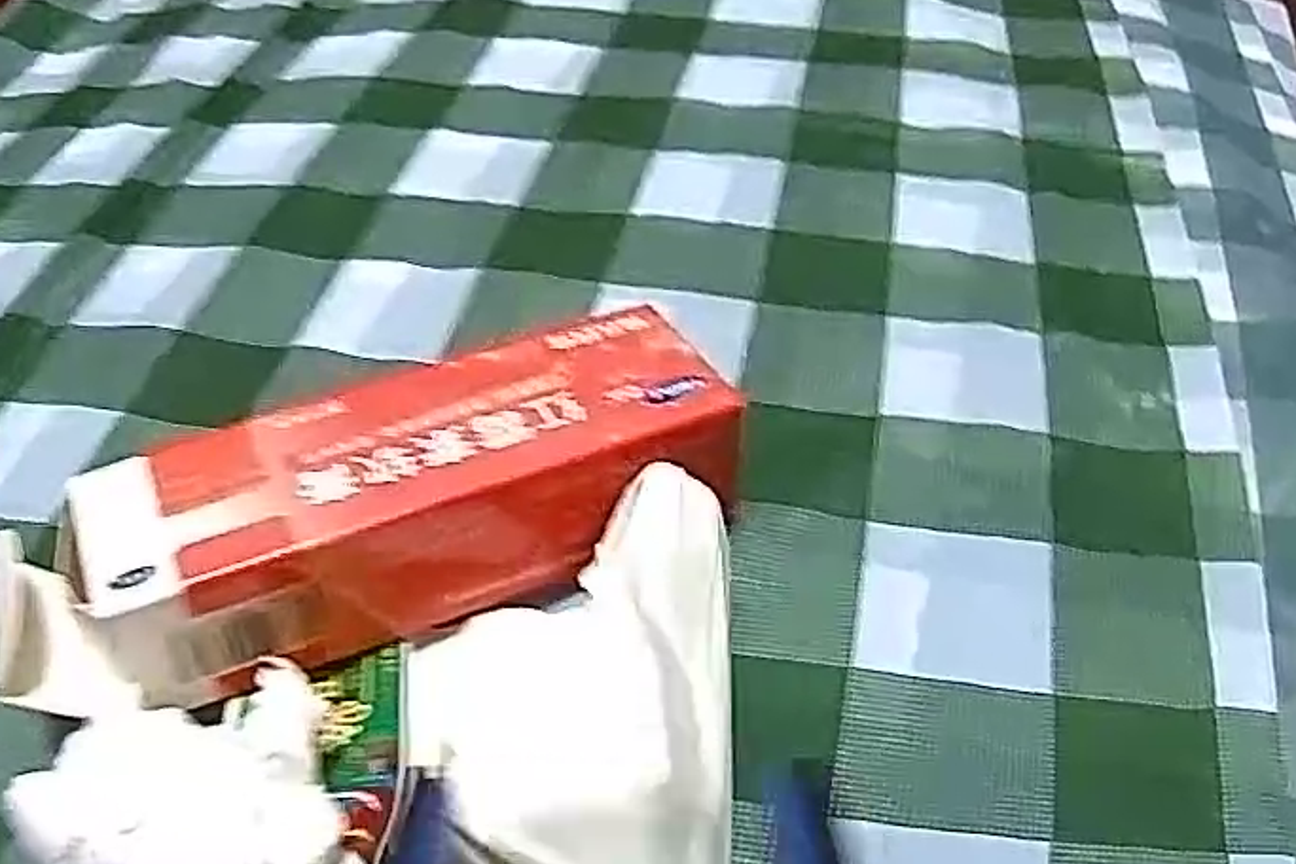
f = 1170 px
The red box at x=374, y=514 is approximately 42 millimeters in width.
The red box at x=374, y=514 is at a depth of 163 millimeters.
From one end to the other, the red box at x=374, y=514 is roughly 103 millimeters.
